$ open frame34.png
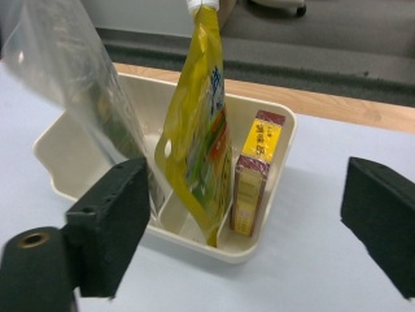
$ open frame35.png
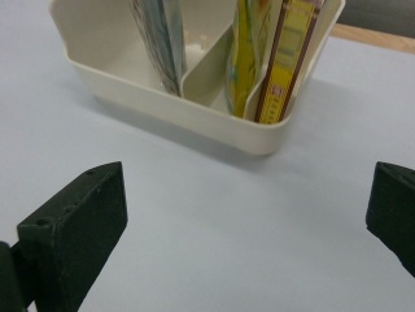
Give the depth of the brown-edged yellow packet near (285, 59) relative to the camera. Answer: Approximately 19 cm
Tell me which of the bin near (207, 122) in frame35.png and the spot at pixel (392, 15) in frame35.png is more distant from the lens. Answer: The spot at pixel (392, 15) in frame35.png
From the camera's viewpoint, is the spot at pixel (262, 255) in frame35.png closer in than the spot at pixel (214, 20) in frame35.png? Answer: Yes
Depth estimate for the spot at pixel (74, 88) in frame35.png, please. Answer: Approximately 32 cm
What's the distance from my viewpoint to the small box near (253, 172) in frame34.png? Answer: Approximately 20 cm
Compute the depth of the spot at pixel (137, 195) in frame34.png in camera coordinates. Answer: Approximately 9 cm
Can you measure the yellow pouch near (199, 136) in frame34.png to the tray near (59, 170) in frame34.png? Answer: Approximately 20 cm
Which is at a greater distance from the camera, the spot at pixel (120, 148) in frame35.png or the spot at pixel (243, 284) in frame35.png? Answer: The spot at pixel (120, 148) in frame35.png
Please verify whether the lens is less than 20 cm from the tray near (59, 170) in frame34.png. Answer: No
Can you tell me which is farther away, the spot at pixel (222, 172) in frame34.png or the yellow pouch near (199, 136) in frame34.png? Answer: The spot at pixel (222, 172) in frame34.png
